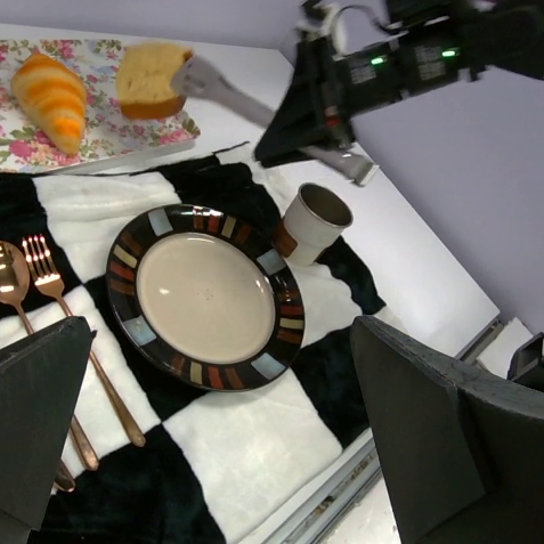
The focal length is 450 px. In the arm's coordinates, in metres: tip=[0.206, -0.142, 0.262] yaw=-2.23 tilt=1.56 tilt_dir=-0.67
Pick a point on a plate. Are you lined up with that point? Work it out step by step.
Plate: at (205, 298)
Spot straight below the gripper: (78, 487)
Error right in the image ≈ 0.092 m
Error up in the image ≈ 0.194 m
Image right, in the arm's axes = (cos(yaw), sin(yaw)) = (cos(-2.23), sin(-2.23)) = (-0.612, -0.790)
Image up, in the arm's axes = (-sin(yaw), cos(yaw)) = (0.790, -0.612)
Move = error right * image right + error up * image up = 0.092 * (-0.612, -0.790) + 0.194 * (0.790, -0.612) = (0.097, -0.191) m
Goal = tip + move = (0.206, -0.142) + (0.097, -0.191) = (0.303, -0.333) m
Distance to move = sqrt(0.097^2 + (-0.191)^2) = 0.214 m
Lined up (within 0.02 m)? 0.214 >= 0.02, so no
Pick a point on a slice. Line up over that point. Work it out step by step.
Slice: at (149, 64)
Spot straight below the gripper: (78, 487)
Error right in the image ≈ -0.026 m (as if seen from straight overhead; perspective puts the point's pixel right of the landing spot)
Error up in the image ≈ 0.421 m
Image right, in the arm's axes = (cos(yaw), sin(yaw)) = (cos(-2.23), sin(-2.23)) = (-0.612, -0.790)
Image up, in the arm's axes = (-sin(yaw), cos(yaw)) = (0.790, -0.612)
Move = error right * image right + error up * image up = -0.026 * (-0.612, -0.790) + 0.421 * (0.790, -0.612) = (0.349, -0.237) m
Goal = tip + move = (0.206, -0.142) + (0.349, -0.237) = (0.555, -0.379) m
Distance to move = sqrt(0.349^2 + (-0.237)^2) = 0.422 m
Lined up before moving (within 0.02 m)? 0.422 >= 0.02, so no
